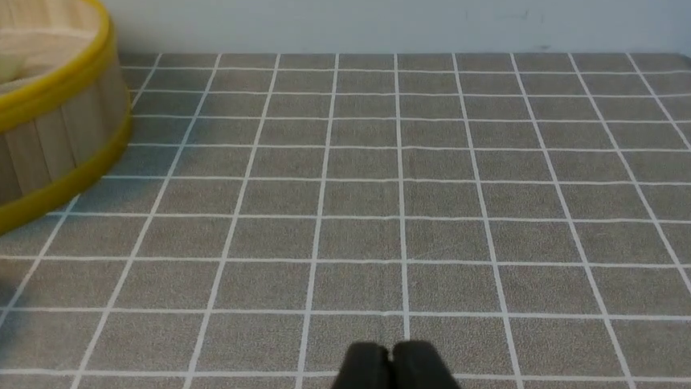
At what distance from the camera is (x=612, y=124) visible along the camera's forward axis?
479 millimetres

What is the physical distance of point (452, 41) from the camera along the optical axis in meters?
0.603

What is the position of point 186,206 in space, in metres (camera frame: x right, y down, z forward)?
(-0.091, 0.007, 0.418)

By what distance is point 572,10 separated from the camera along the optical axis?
0.579 meters

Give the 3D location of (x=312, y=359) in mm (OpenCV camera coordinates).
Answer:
(-14, 72, 318)

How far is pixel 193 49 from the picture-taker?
23.81 inches

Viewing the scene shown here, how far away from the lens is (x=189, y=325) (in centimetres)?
33.8

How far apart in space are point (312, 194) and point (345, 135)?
0.070 m

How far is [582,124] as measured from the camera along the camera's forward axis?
480 mm

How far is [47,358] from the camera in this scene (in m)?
0.325

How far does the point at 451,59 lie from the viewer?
57.1 cm

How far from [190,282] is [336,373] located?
0.096m

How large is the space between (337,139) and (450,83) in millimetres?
111

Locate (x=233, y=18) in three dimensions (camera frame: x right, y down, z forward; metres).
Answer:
(-0.090, -0.141, 0.590)

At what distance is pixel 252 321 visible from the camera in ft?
1.112

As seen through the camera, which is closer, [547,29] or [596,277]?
[596,277]

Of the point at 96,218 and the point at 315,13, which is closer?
the point at 96,218

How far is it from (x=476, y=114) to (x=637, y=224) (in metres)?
0.145

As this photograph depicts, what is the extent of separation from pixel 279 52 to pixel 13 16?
19.8 centimetres

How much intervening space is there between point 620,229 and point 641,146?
0.304ft

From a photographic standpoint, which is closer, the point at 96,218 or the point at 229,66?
the point at 96,218
